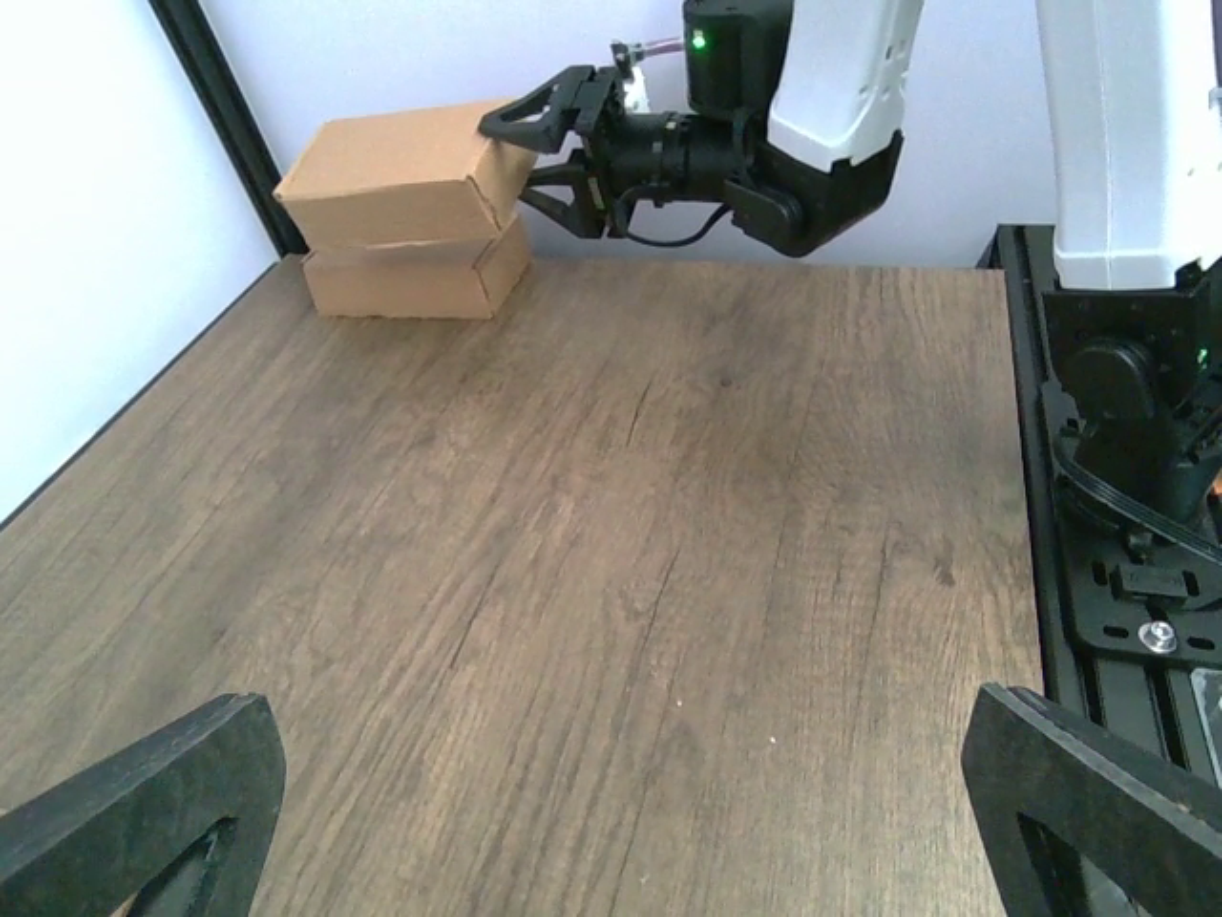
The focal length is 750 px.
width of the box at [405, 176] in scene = 10.4 centimeters.
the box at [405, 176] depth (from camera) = 53.2 centimeters.
